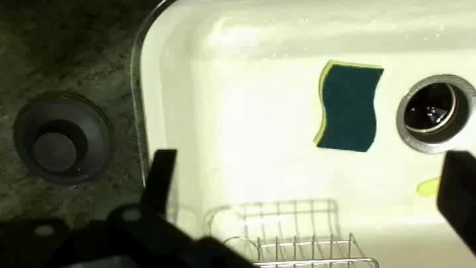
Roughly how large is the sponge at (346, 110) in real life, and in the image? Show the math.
True size ≈ 12.0 cm
Endpoints: (342, 149), (352, 63)
Size in the image = √((352 - 342)² + (149 - 63)²) = 87 px
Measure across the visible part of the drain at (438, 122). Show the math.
True size ≈ 10.9 cm
Endpoints: (438, 75), (438, 152)
Size in the image = 152 - 75 = 77 px
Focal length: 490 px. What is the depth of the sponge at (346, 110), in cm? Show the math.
Distance = focal length · true size / size in the image = 490 · 12.0 / 87 = 67.6 cm
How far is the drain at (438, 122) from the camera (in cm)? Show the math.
Distance = focal length · true size / size in the image = 490 · 10.9 / 77 = 69.4 cm
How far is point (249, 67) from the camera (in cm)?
62.4
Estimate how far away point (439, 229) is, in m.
0.71
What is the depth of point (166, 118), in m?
0.48
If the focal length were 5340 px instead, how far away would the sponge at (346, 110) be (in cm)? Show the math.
Distance = focal length · true size / size in the image = 5340 · 12.0 / 87 = 736.6 cm
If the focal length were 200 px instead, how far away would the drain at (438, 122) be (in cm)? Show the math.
Distance = focal length · true size / size in the image = 200 · 10.9 / 77 = 28.3 cm
